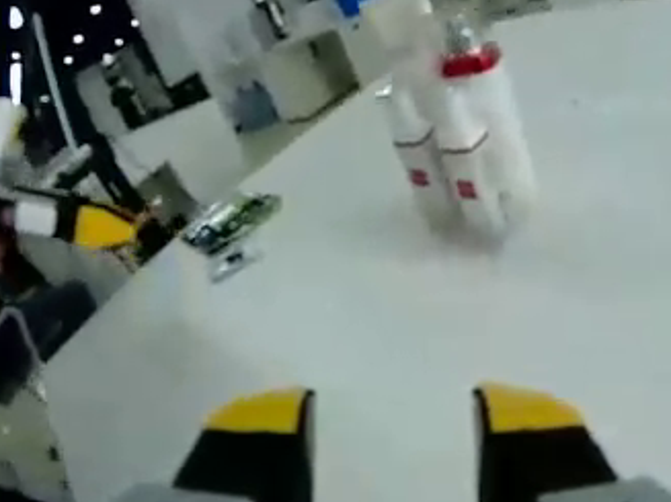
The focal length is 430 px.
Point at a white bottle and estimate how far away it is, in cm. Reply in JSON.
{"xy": [413, 134], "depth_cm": 30.1}
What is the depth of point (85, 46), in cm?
398.4
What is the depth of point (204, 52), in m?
3.99
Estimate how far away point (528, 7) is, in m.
4.49
